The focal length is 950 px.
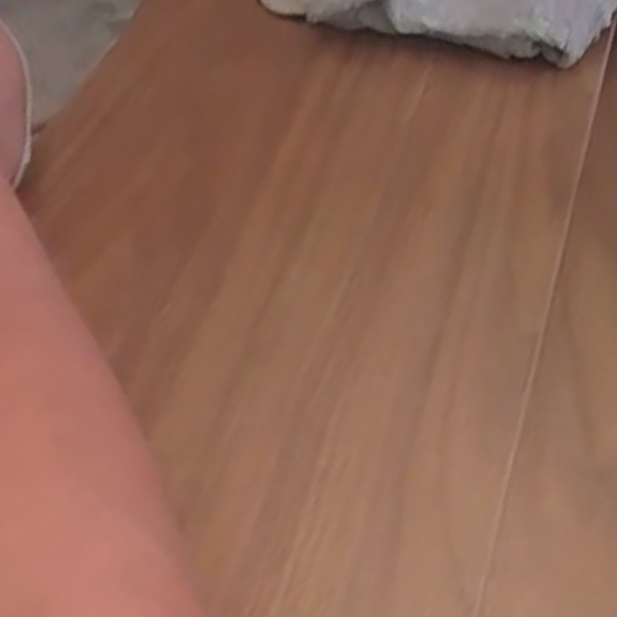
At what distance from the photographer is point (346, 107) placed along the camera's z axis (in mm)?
424

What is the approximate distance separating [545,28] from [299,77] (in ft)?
0.372

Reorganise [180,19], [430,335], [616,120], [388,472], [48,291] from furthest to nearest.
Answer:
[180,19]
[616,120]
[430,335]
[388,472]
[48,291]

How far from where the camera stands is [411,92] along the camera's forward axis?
1.392 ft

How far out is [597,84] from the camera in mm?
399

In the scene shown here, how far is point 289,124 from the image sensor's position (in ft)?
1.369

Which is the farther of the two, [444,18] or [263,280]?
[444,18]

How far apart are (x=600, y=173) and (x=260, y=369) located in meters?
0.163

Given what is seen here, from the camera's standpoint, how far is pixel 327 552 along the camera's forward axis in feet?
0.928

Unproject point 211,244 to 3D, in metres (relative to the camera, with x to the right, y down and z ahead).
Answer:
(-0.037, -0.025, 0.367)

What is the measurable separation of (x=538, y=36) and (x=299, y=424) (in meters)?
0.198

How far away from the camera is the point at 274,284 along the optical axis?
1.170 ft

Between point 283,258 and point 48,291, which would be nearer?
point 48,291

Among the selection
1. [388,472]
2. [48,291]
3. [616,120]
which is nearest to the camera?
[48,291]

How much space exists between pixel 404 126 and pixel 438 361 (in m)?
0.130

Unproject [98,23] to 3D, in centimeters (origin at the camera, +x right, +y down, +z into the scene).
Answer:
(-18.6, -25.3, 85.3)

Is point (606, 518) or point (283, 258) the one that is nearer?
point (606, 518)

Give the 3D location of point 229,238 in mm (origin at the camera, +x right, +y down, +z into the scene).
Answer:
(-30, -27, 372)

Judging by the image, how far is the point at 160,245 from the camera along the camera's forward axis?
0.369 metres

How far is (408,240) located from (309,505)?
12.3cm

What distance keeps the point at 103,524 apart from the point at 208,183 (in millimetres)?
194

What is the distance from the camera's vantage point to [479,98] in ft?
1.346

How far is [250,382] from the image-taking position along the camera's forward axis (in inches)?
12.86
